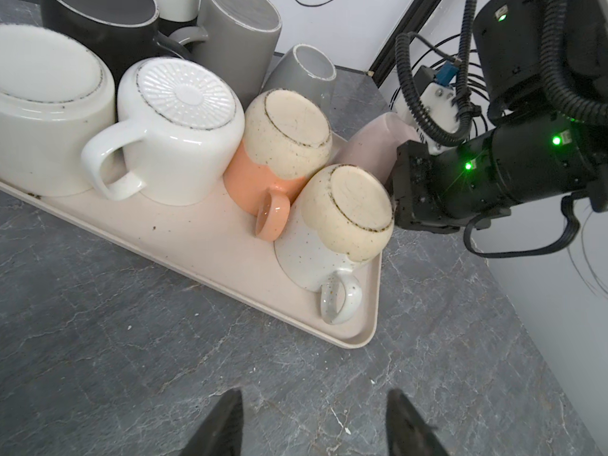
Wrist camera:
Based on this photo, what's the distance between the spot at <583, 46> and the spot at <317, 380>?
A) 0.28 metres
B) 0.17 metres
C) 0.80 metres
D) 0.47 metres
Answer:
A) 0.28 metres
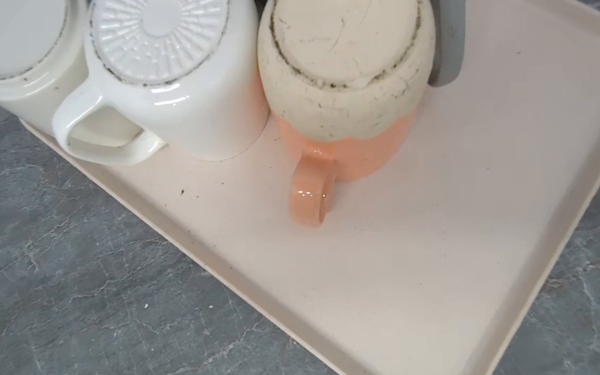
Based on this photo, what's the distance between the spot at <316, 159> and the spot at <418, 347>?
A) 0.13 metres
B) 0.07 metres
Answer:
A) 0.13 metres
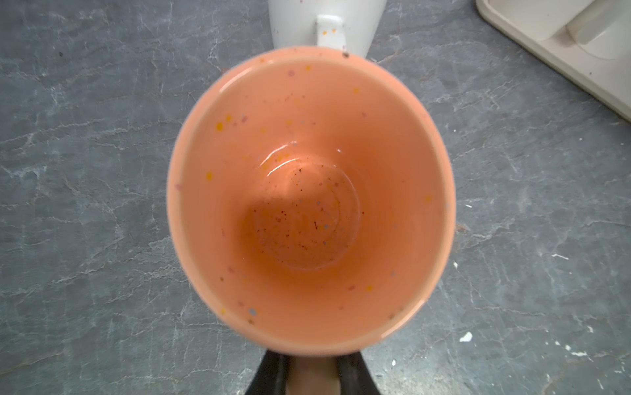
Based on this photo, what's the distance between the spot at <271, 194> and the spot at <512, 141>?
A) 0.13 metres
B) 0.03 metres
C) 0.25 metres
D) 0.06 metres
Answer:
C) 0.25 metres
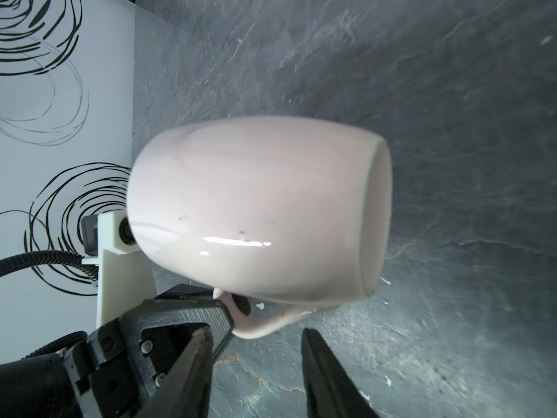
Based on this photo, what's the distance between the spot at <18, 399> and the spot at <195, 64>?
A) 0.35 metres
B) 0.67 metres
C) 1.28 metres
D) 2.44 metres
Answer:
A) 0.35 metres
